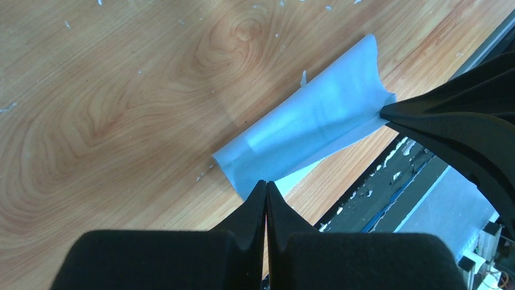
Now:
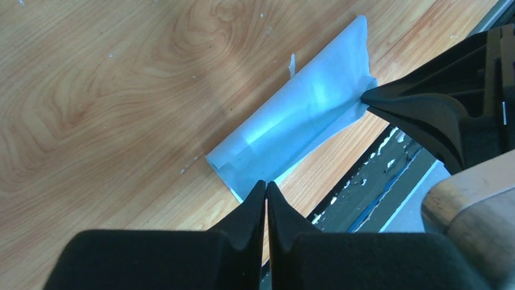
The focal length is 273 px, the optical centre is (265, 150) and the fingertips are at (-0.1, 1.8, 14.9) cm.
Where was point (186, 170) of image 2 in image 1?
[202, 178]
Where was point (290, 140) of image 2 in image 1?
[295, 147]
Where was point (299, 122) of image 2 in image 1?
[305, 131]
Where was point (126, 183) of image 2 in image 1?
[146, 189]
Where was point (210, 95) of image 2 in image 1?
[226, 108]
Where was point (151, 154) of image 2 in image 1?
[171, 162]
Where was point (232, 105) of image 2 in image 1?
[246, 118]
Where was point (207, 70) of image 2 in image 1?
[225, 85]
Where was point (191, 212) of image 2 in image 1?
[204, 217]
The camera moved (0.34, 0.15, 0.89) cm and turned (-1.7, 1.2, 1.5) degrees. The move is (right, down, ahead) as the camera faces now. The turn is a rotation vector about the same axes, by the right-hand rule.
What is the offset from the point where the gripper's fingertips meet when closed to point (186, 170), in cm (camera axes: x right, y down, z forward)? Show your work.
Same point in image 1: (202, 178)
Lens distortion: small
Corrected for the turn = (202, 178) rotated by (1.7, -1.2, -1.5) degrees = (197, 172)
Disparity in x = 197 − 186 = 11 px
Pixels from centre = 197 − 265 = -68 px
Depth = (focal length × move right − pixels from centre × move ahead) / disparity = (273 × 0.34 − (-68) × 0.89) / 11 = (92.82 − (-60.52)) / 11 = 153.34 / 11 = 13.9 cm
Right of the camera = (x − centre x) × depth / focal length = (186 − 265) × 13.9 / 273 = -4.0 cm
Down from the camera = (y − centre y) × depth / focal length = (170 − 150) × 13.9 / 273 = 1.0 cm
From the fingertips = (right, down, depth) − fingertips = (-4.0, 1.0, 13.9) − (-0.1, 1.8, 14.9) = (-3.9, -0.8, -1.0) cm
Between the fingers? maybe
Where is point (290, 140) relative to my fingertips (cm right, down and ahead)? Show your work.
Same point in image 1: (295, 147)
Lens distortion: small
Corrected for the turn = (295, 147) rotated by (1.7, -1.2, -1.5) degrees = (289, 138)
Disparity in y = 138 − 140 = -2 px, too small to triangulate
Depth ≈ 18.1 cm
Right of the camera = (x − centre x) × depth / focal length = (290 − 265) × 18.1 / 273 = 1.7 cm
Down from the camera = (y − centre y) × depth / focal length = (140 − 150) × 18.1 / 273 = -0.7 cm
From the fingertips = (right, down, depth) − fingertips = (1.7, -0.7, 18.1) − (-0.1, 1.8, 14.9) = (1.8, -2.5, 3.2) cm
Between the fingers? no
